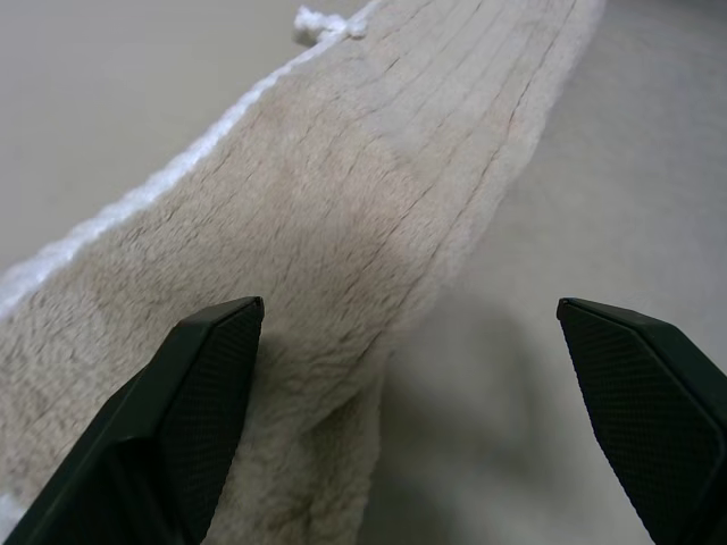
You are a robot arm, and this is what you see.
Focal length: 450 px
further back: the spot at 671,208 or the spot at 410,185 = spot at 671,208
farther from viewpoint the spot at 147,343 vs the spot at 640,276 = spot at 640,276
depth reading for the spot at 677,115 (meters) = 0.20
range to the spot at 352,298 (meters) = 0.11
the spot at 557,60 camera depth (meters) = 0.20
